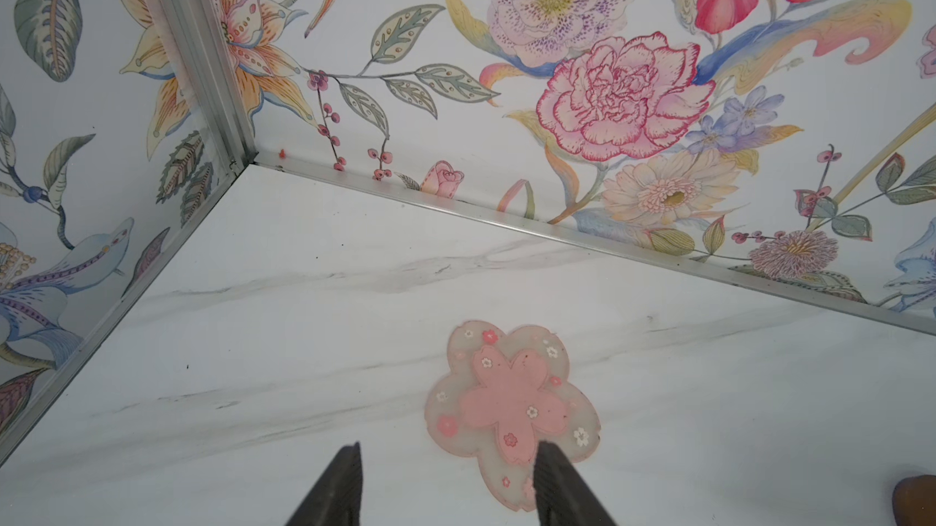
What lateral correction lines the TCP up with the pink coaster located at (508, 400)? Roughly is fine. Right 52 mm
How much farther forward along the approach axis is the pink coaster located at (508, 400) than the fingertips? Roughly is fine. 180 mm
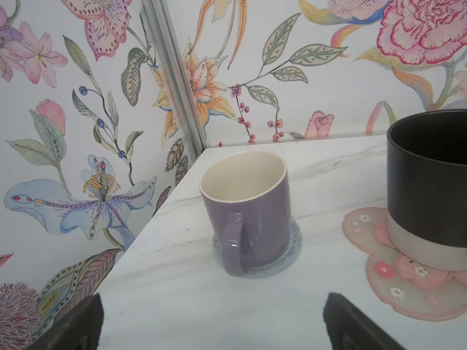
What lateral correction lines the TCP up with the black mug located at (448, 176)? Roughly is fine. Right 151 mm
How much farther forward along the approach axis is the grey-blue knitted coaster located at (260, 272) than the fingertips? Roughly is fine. 110 mm
